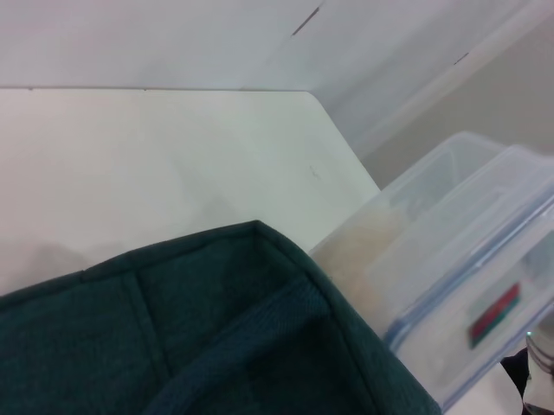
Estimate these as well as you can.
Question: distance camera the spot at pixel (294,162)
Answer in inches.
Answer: 27.7

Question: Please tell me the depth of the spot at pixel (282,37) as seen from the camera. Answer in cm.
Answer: 62.5

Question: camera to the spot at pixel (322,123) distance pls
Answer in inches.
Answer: 32.5

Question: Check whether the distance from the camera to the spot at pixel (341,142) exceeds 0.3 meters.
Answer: Yes.

